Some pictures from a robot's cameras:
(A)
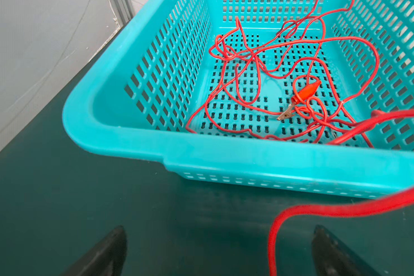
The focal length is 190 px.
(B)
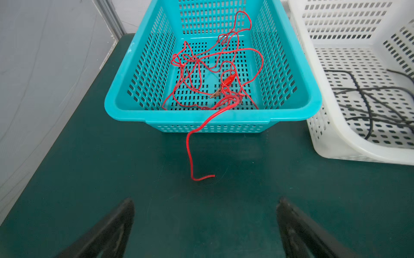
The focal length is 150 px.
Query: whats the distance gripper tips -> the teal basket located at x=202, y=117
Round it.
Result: Approx. 9 centimetres
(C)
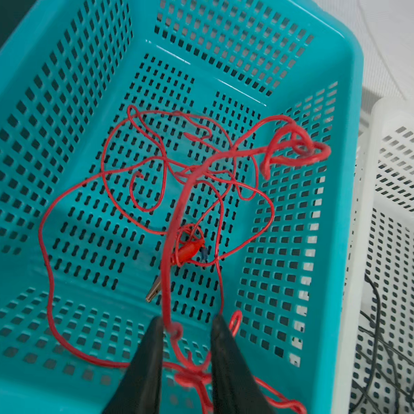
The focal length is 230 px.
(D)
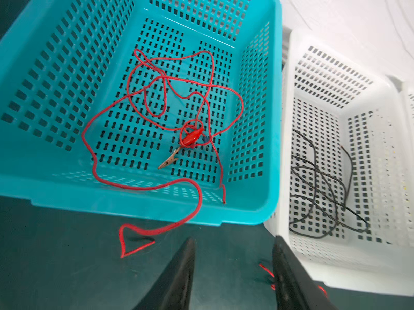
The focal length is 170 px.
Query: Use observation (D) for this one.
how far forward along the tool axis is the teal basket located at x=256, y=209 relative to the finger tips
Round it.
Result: Approx. 7 centimetres
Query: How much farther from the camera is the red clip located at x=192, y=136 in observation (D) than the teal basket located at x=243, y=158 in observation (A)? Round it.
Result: 19 centimetres
